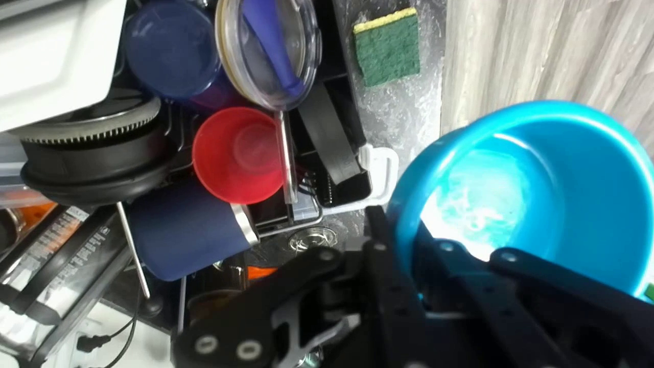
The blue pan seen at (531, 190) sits 19.1 centimeters from the camera.
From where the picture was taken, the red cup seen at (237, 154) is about 36.3 centimeters away.
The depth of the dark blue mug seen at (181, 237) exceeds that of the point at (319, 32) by 6.4 centimeters.
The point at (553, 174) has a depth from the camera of 18.5 centimeters.
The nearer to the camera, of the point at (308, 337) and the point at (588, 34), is the point at (308, 337).
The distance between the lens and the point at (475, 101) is 178.1 centimeters.
